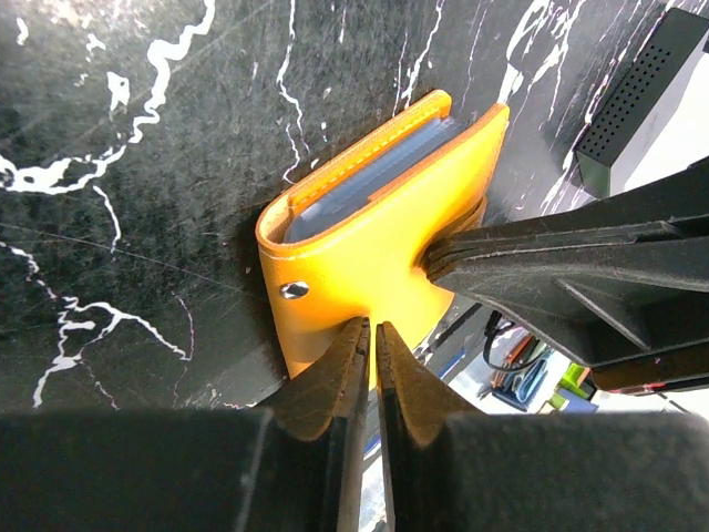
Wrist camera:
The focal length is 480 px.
How far is it from the fingertips to the card holder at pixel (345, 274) in centimeters? A rough figure will do. Leave out the unit. 4
